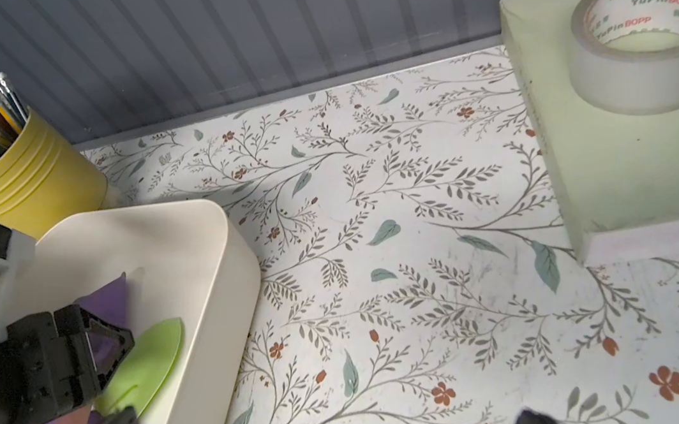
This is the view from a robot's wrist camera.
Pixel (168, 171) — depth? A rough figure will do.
56 centimetres
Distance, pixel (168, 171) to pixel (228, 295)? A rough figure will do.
29 centimetres
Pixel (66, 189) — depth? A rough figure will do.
45 centimetres
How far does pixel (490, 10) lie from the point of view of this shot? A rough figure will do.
48 centimetres
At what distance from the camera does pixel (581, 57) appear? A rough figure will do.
31 centimetres
